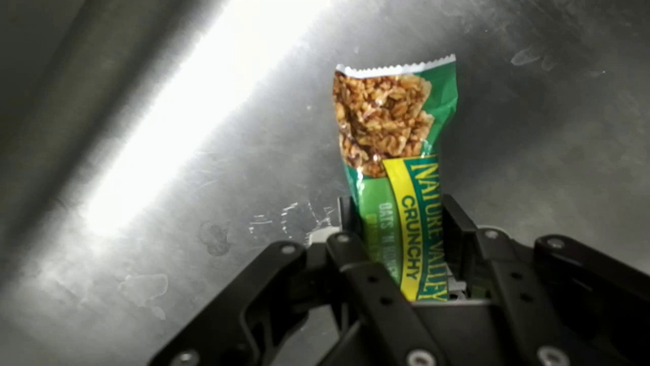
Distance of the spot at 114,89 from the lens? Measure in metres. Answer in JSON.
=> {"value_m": 0.199}
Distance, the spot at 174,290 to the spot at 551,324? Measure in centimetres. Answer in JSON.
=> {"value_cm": 22.4}
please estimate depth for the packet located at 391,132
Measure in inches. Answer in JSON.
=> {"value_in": 5.7}
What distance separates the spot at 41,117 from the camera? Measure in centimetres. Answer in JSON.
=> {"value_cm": 19.7}
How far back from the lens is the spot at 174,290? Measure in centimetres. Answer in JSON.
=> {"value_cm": 24.1}
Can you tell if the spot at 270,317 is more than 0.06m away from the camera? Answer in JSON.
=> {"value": true}
